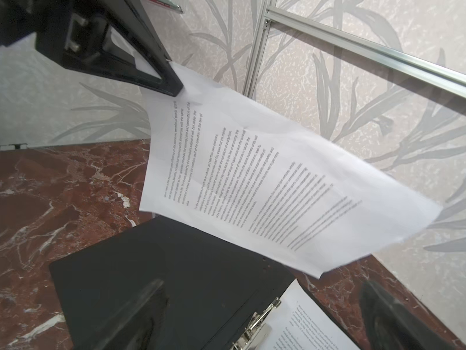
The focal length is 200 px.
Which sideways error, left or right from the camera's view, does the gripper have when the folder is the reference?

Right.

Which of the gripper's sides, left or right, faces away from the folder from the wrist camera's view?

Right.

